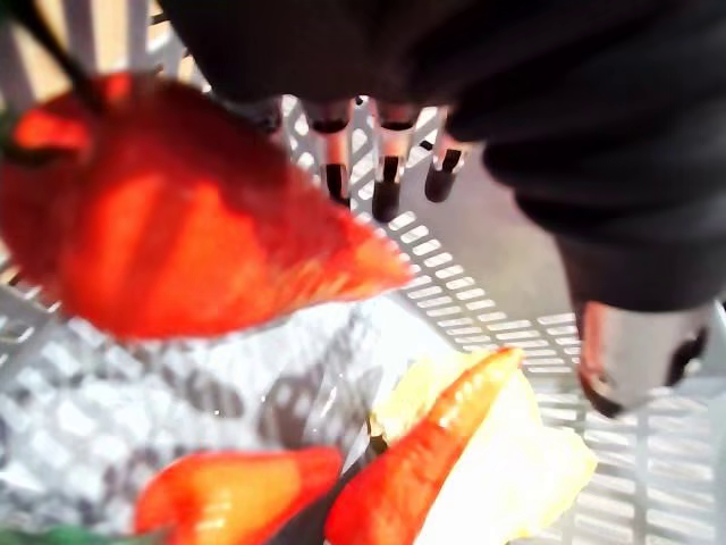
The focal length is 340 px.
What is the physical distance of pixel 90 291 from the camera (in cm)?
6.7

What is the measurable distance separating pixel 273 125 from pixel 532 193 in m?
0.079

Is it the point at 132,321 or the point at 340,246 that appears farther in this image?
the point at 340,246

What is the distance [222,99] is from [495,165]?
0.064 metres

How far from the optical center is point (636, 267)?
0.214ft

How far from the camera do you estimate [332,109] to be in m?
0.101

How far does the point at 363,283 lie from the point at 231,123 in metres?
0.063

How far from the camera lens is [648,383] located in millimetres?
95

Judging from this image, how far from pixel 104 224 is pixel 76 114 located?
0.021m

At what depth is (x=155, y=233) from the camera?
6.8 cm

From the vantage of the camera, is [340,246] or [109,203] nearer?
[109,203]

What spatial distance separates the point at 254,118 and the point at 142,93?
32mm

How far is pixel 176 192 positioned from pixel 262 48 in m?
0.032

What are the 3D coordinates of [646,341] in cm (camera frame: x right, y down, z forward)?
(6.5, 1.4, 8.2)

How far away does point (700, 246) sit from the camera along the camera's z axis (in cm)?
5.9

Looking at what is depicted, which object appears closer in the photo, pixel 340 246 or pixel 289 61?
pixel 289 61

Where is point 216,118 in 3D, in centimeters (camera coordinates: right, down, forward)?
(-3.4, -3.6, 7.5)

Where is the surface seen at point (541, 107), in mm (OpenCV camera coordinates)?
(26, -27, 52)

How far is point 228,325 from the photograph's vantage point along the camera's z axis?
7.9 centimetres

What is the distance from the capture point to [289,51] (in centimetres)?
6.3

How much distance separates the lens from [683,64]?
0.133ft
